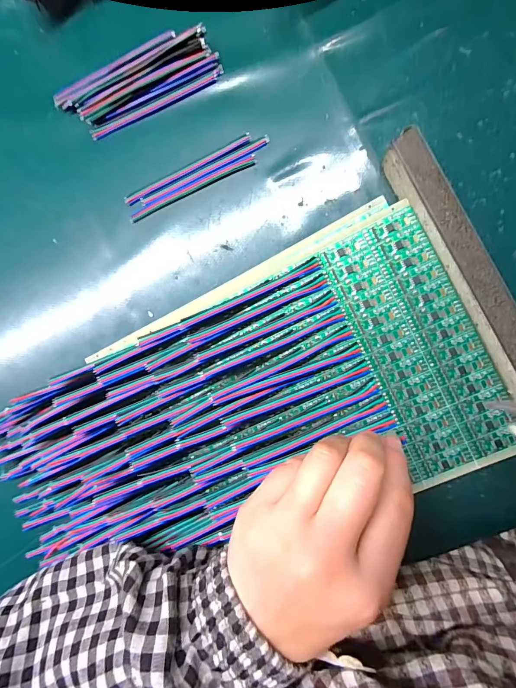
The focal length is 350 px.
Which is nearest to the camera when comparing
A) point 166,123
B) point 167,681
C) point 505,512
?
point 167,681

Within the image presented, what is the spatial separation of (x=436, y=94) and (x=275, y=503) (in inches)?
10.39

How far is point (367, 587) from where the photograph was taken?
141 mm

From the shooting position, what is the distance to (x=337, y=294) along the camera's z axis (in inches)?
8.56

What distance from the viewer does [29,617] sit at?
212 mm

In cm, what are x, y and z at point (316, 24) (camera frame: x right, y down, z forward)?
(3.9, -21.4, 23.2)

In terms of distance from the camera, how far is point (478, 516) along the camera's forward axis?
219mm

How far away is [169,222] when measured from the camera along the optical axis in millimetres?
245

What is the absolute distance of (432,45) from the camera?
0.222 meters

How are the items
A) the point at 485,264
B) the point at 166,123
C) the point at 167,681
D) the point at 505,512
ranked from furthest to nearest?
the point at 166,123 → the point at 505,512 → the point at 485,264 → the point at 167,681

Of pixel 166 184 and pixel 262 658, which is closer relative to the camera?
pixel 262 658

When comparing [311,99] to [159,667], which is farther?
[311,99]

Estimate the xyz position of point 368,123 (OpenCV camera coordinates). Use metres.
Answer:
(0.072, -0.145, 0.227)

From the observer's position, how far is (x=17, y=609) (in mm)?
218

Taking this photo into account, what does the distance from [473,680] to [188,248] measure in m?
0.302

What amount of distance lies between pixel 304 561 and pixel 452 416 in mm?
126

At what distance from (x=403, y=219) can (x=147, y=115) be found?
19.3cm

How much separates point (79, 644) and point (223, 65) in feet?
1.204

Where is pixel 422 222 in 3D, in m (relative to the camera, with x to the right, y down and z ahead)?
(0.099, -0.073, 0.208)

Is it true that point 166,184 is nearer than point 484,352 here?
No

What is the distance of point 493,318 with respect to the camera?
0.627ft

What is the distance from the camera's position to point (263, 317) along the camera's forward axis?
0.738 feet

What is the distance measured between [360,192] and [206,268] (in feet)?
0.375
